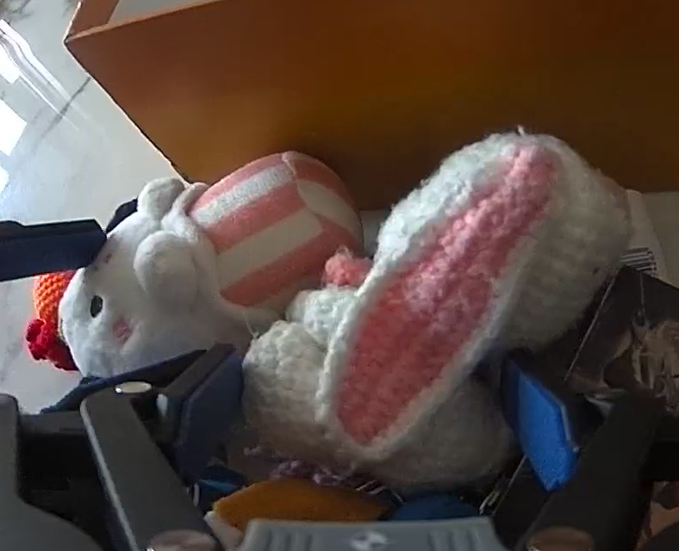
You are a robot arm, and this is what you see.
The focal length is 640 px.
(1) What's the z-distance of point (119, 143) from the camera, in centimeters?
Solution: 33.9 centimeters
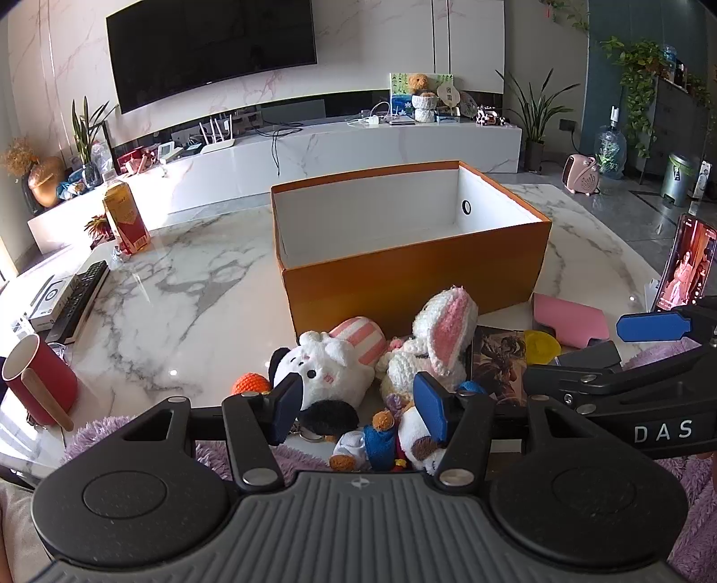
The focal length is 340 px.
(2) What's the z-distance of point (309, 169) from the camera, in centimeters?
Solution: 175.1 centimeters
